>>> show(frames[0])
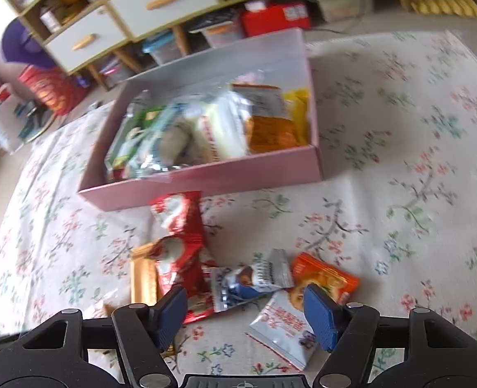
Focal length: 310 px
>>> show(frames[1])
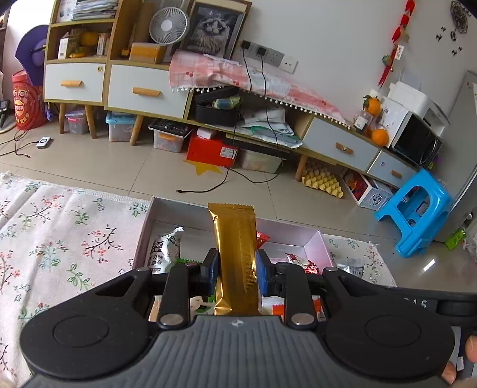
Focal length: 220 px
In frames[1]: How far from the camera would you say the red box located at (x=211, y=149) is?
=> 39.4 inches.
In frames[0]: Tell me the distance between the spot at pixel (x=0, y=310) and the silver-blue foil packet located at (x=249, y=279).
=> 16.1 inches.
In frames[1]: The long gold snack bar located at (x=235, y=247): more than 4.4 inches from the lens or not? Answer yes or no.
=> Yes.
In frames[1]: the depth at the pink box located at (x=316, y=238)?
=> 13.1 inches.
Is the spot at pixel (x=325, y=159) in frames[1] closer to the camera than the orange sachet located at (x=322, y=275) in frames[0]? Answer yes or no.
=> No.
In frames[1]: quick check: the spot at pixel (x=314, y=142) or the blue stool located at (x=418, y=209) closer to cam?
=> The spot at pixel (x=314, y=142).
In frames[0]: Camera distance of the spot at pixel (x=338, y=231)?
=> 9.0 inches.
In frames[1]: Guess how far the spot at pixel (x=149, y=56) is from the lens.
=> 27.7 inches.
